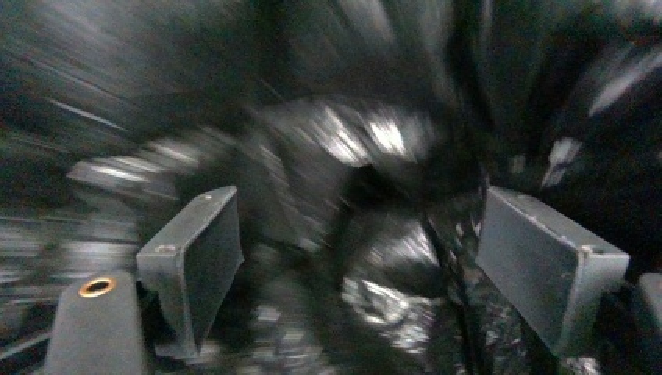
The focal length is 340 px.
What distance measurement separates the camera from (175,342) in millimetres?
71

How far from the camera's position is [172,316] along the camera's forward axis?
0.07m
